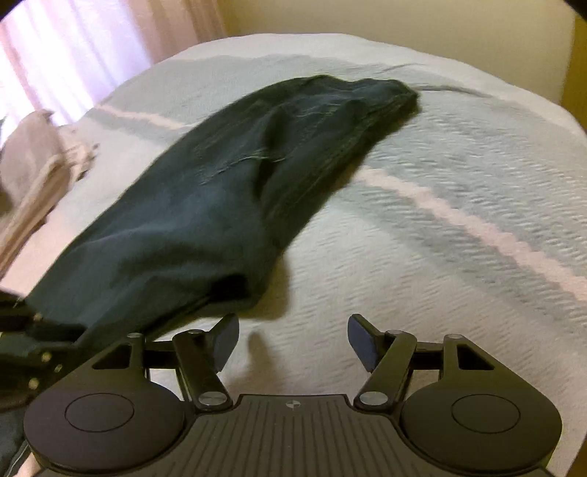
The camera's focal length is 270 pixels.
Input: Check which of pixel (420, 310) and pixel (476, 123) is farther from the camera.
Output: Pixel (476, 123)
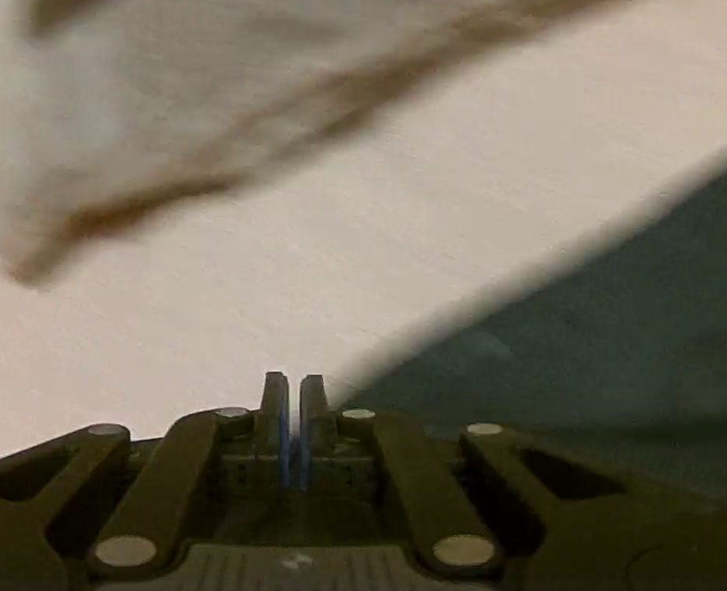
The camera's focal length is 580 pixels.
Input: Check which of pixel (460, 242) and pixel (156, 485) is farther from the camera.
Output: Pixel (460, 242)
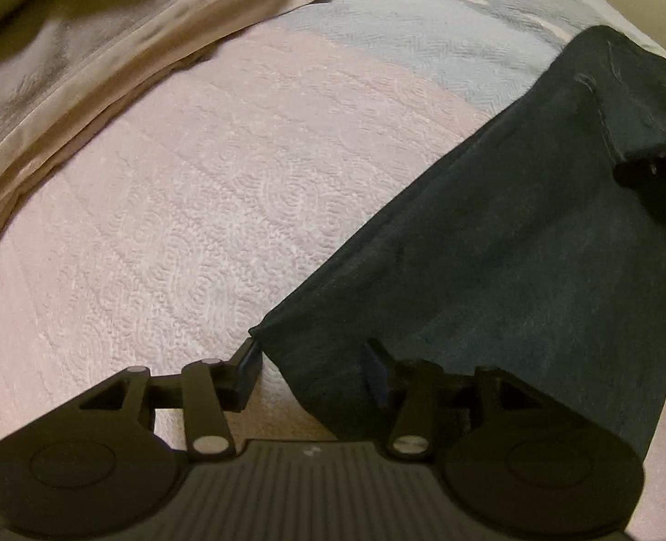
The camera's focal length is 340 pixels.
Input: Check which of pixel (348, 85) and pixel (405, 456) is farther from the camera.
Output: Pixel (348, 85)
